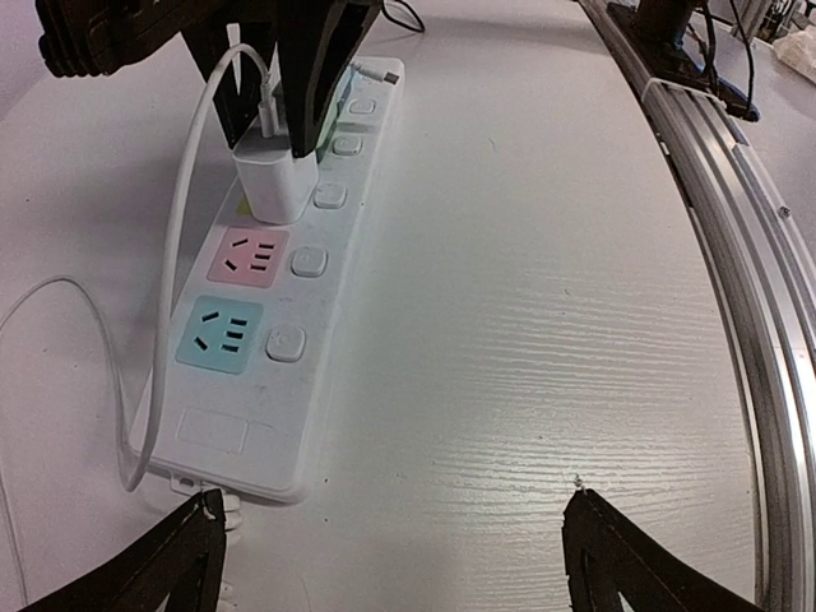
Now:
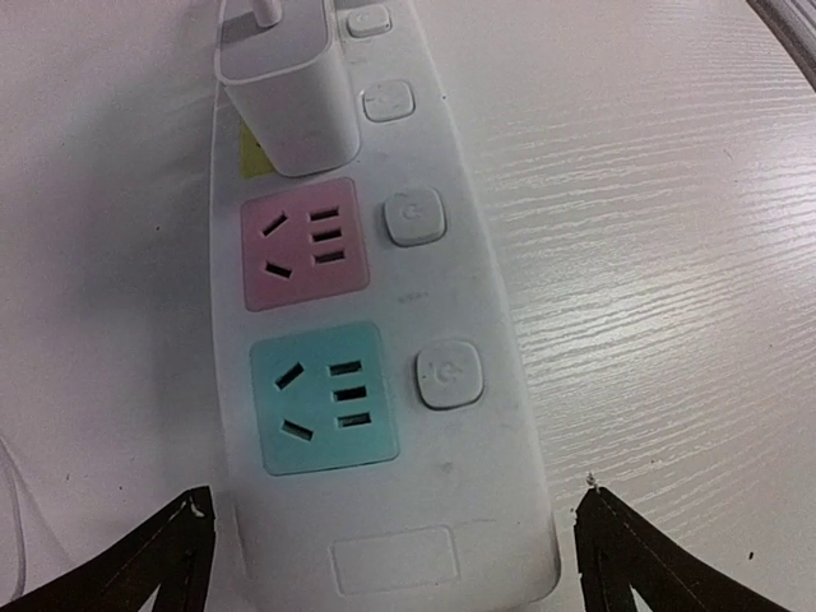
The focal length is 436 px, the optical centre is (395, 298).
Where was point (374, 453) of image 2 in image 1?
[230, 367]
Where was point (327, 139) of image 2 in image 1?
[280, 206]
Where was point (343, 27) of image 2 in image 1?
[330, 145]
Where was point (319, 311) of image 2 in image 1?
[239, 291]
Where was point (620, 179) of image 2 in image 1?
[475, 288]
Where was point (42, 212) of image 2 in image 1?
[116, 187]
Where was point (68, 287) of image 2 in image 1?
[114, 239]
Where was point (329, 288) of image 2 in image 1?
[250, 282]
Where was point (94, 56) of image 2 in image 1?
[191, 97]
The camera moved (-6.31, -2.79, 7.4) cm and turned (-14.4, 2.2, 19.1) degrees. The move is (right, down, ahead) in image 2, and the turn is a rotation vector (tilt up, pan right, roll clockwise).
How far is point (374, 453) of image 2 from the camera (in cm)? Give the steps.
Match in image 1: (230, 367)
Lens distortion: too large to triangulate
Estimated depth: about 9.7 cm
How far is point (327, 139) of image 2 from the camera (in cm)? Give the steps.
Match in image 1: (280, 206)
Lens distortion: too large to triangulate
Estimated depth: about 10.7 cm
